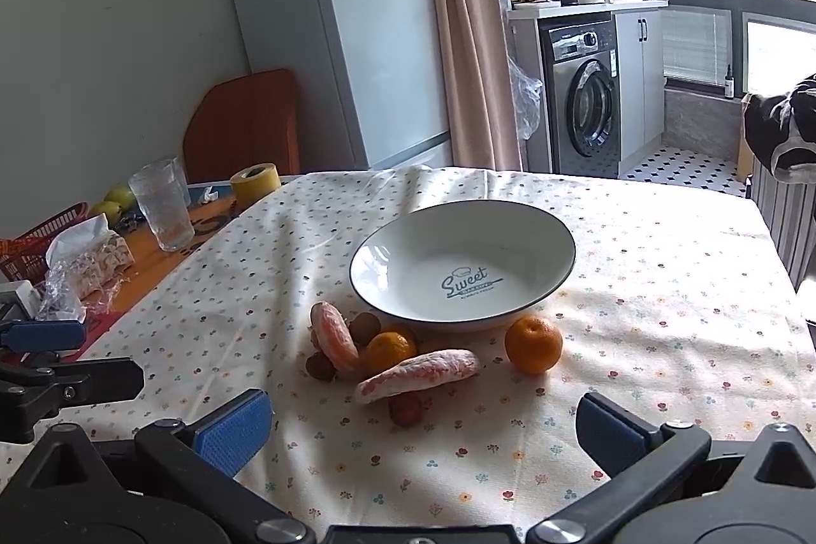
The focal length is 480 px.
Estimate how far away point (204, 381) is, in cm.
39.2
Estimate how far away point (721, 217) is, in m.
0.468
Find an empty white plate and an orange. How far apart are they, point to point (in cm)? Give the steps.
Empty white plate: pixel (465, 268), depth ≈ 46.4 cm
Orange: pixel (390, 349), depth ≈ 34.2 cm
Offset across the image ≈ 9.0 cm
Depth offset = 46.4 − 34.2 = 12.2 cm
Distance = √(offset across the image² + depth offset²) = √(9.0² + 12.2²) = 15.2 cm
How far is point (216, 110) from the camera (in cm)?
131.8
